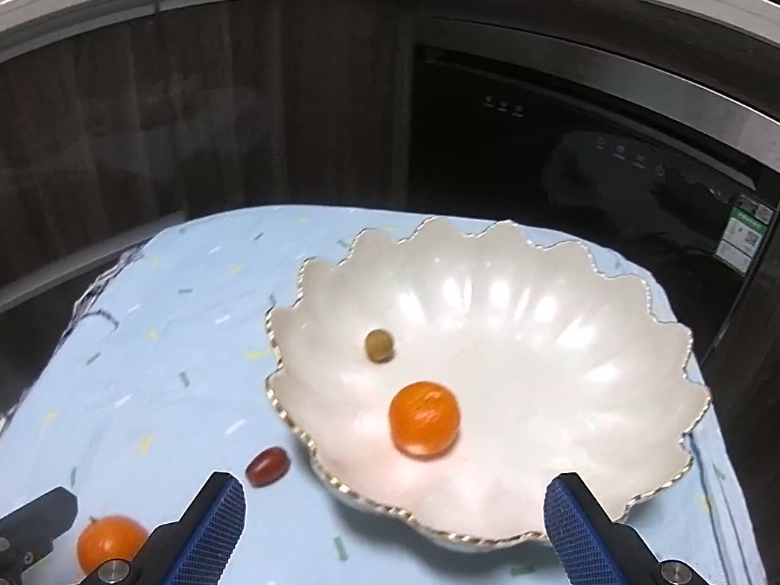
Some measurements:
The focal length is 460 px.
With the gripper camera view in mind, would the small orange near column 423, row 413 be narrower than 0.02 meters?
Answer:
No.
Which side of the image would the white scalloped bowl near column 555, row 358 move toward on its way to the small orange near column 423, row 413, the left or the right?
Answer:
left
